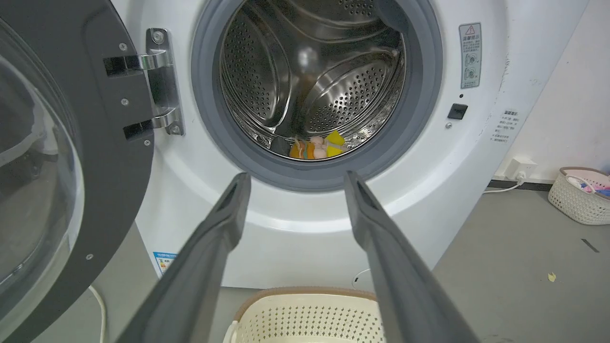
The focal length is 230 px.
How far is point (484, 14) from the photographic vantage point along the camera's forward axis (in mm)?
266

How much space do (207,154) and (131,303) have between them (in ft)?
1.402

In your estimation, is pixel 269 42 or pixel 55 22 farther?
pixel 269 42

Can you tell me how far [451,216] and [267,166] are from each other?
34.1 cm

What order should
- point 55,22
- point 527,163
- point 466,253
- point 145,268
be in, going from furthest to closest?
point 527,163 > point 466,253 > point 145,268 > point 55,22

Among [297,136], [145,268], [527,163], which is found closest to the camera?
[297,136]

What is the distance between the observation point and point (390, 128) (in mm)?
387

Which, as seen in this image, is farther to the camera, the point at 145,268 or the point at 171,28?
the point at 145,268

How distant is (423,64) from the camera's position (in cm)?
29.7

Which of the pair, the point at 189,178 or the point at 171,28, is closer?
the point at 171,28

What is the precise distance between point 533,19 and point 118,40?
46.1 centimetres

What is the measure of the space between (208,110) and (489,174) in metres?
0.449

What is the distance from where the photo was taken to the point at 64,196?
208 mm

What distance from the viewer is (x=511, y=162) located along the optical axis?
0.984 meters

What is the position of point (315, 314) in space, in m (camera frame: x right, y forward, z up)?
(0.029, 0.457, -0.295)

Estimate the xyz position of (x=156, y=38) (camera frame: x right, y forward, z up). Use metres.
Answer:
(-0.179, 0.282, 0.158)

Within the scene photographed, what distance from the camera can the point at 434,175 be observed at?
381 millimetres

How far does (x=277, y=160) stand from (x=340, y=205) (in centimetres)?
14.7

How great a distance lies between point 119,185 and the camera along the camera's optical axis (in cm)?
28.0

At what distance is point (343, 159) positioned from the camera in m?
0.445

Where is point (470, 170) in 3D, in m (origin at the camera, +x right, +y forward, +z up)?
(0.268, 0.361, -0.006)

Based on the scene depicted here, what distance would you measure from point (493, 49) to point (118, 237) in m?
0.545

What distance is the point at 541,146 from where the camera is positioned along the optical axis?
3.125 feet
